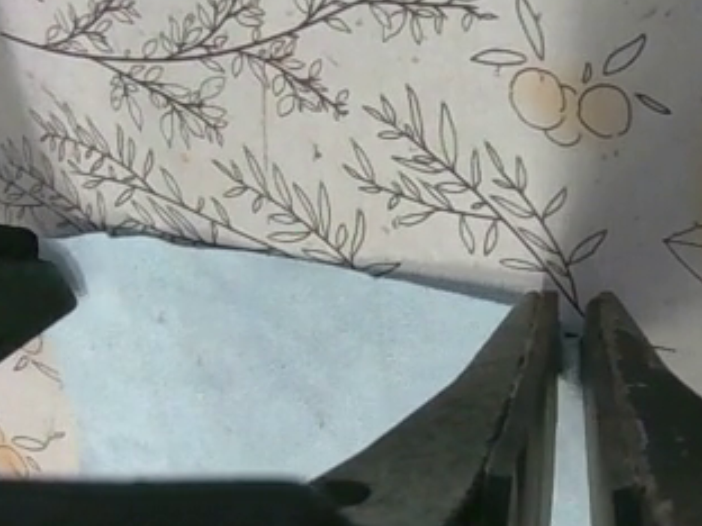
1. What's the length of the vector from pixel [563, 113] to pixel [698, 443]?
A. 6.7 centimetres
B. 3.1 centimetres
A
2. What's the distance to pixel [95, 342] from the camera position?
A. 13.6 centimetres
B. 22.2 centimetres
B
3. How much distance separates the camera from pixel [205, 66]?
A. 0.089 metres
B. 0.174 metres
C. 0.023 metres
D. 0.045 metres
B
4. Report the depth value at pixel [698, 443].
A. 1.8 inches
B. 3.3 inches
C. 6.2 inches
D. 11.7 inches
B
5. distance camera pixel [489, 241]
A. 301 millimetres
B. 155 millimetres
B
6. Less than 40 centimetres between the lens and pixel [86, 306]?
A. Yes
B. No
A
